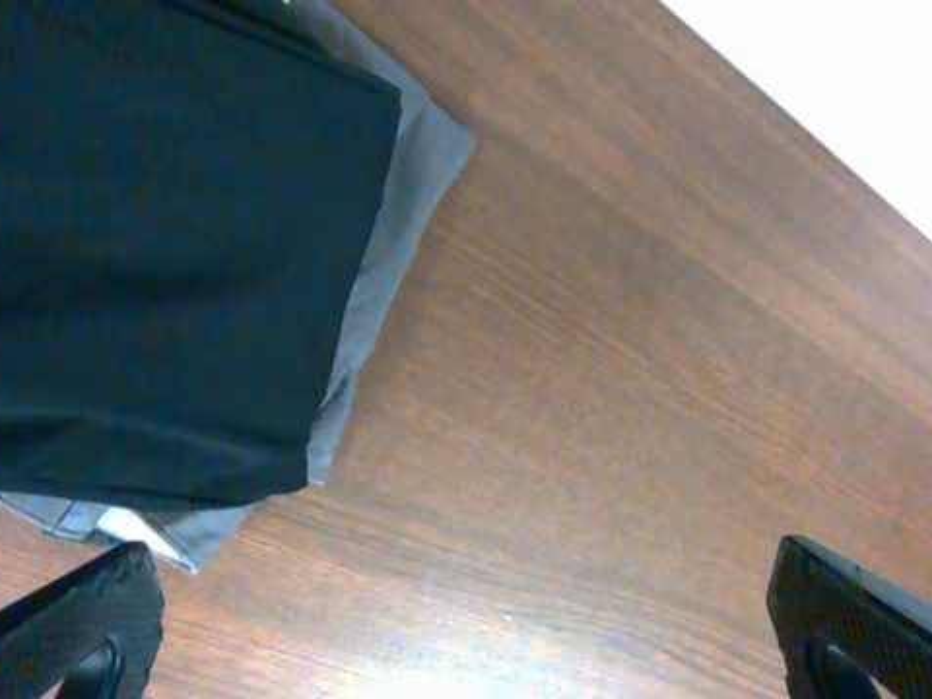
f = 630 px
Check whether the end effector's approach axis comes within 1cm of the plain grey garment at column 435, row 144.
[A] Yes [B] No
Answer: B
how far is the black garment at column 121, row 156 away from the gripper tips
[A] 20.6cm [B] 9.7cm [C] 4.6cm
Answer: A
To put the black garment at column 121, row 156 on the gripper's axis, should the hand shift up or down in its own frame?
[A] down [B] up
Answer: B
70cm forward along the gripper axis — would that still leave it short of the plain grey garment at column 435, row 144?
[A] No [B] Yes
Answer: A
